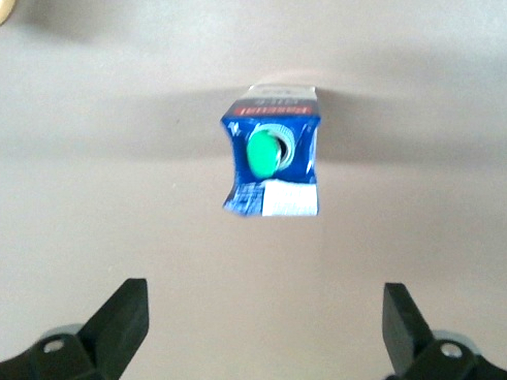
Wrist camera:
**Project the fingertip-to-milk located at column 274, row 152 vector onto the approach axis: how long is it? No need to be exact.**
approx. 11 centimetres

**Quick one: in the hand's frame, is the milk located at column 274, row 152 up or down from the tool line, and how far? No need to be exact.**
up: 5 centimetres

